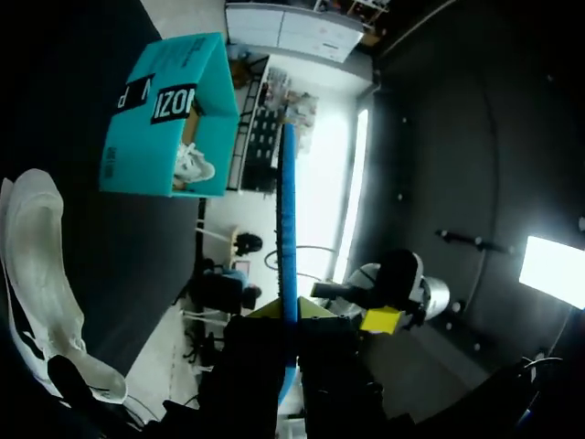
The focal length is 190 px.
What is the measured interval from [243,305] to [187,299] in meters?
1.28

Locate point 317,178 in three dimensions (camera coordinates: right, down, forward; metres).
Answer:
(0.402, -0.779, 3.175)

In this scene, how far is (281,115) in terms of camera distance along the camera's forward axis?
8.966ft

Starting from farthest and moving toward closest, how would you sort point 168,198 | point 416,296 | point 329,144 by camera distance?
point 329,144 > point 168,198 > point 416,296

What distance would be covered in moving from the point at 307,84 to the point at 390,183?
2373 millimetres

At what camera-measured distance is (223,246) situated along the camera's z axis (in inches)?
122.00

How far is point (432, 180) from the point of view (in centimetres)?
224.3

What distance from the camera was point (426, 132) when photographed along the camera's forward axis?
229.3 centimetres

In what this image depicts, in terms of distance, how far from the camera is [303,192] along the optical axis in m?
3.16

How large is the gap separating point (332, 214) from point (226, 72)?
312.1cm

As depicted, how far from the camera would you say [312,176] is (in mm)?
3149

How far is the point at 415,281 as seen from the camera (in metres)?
0.22

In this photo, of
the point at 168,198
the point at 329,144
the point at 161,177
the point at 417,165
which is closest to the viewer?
the point at 161,177

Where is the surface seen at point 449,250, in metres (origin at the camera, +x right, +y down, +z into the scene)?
(1.975, 0.319, 1.853)

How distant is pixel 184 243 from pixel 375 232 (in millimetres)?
3025

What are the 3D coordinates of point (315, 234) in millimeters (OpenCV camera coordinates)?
(379, 165, 3305)

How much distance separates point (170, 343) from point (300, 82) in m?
4.65

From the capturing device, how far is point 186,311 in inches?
96.91

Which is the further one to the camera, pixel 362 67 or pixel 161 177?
pixel 362 67

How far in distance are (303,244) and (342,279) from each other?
34.61 inches

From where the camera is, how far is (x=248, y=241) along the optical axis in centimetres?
292.9

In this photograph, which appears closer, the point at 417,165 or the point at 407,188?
the point at 417,165

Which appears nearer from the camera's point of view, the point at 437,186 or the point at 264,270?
the point at 437,186
